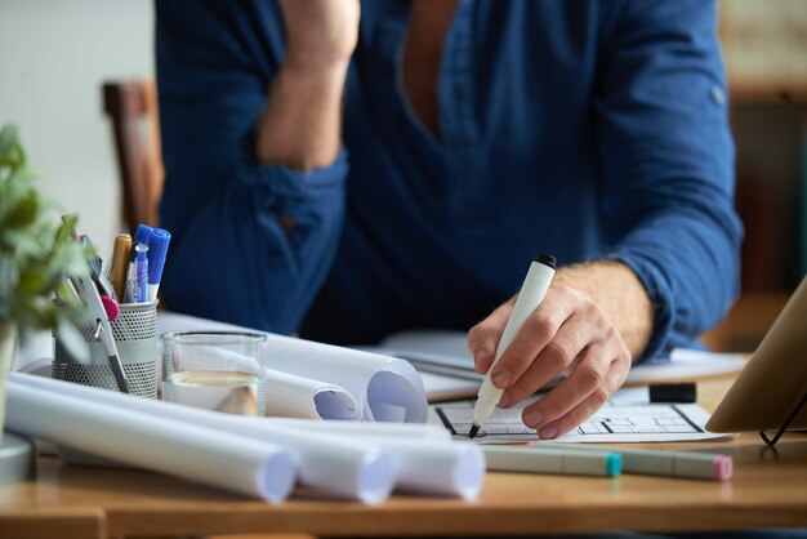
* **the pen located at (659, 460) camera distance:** 1.26 m
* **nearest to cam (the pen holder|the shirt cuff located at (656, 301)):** the pen holder
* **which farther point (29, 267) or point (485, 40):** point (485, 40)
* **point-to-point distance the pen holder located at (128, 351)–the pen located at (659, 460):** 0.43 m
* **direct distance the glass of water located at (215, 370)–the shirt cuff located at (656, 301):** 0.58 m
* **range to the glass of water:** 1.30 m
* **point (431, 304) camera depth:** 2.27 m
